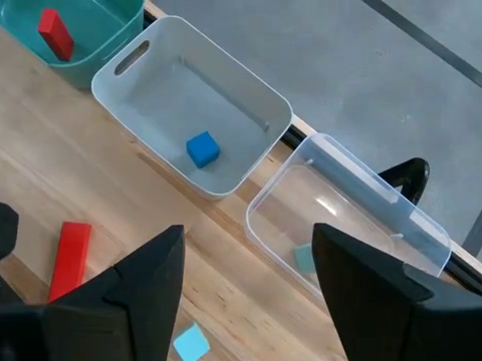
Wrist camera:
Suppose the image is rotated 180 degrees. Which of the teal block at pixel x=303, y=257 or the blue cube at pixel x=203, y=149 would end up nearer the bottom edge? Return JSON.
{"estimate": "the blue cube"}
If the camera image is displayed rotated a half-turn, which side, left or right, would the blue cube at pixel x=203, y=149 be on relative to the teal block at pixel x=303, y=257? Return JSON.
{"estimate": "right"}
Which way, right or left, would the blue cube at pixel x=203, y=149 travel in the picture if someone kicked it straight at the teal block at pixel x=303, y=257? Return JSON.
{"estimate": "right"}
